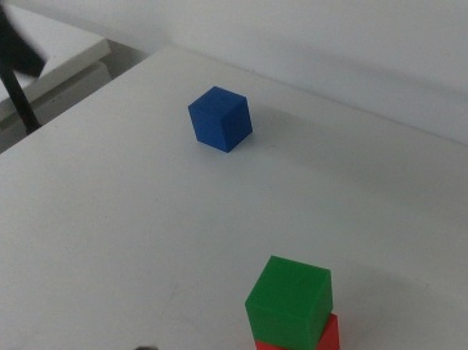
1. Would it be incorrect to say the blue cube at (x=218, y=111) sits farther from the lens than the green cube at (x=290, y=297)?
no
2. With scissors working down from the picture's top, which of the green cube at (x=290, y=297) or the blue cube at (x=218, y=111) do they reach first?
the blue cube
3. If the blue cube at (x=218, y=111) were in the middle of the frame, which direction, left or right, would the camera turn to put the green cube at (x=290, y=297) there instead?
right
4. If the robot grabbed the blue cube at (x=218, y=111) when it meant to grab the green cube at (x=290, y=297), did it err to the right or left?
left
